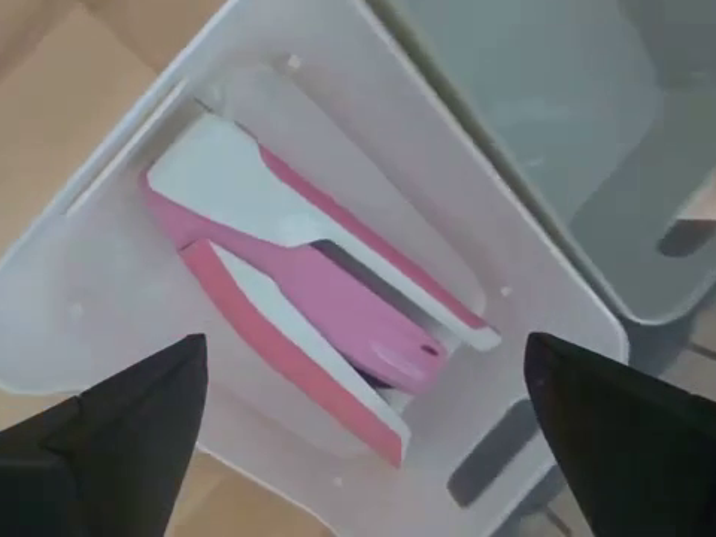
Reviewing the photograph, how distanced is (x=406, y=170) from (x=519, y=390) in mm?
110

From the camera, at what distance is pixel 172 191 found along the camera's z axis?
157 mm

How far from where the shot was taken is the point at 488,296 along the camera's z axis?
25.1 centimetres

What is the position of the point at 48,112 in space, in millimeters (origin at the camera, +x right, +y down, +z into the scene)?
(-115, -58, 171)

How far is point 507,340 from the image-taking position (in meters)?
0.239

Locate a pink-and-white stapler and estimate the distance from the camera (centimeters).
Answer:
(316,299), 19.1 centimeters

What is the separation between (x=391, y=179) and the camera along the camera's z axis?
0.720 ft

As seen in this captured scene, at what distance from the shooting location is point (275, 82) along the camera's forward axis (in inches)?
7.60

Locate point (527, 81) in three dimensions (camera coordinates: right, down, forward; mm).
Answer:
(81, -90, 239)

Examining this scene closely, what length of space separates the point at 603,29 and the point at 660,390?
0.743ft

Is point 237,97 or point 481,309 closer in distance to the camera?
point 237,97

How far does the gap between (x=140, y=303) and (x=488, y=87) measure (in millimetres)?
186

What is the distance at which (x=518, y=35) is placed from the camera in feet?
0.758

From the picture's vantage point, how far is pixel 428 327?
0.222m

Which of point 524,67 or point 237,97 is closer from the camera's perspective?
point 237,97

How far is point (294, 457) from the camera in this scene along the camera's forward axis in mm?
208

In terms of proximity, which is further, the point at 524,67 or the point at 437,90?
the point at 524,67

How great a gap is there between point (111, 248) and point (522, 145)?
197mm
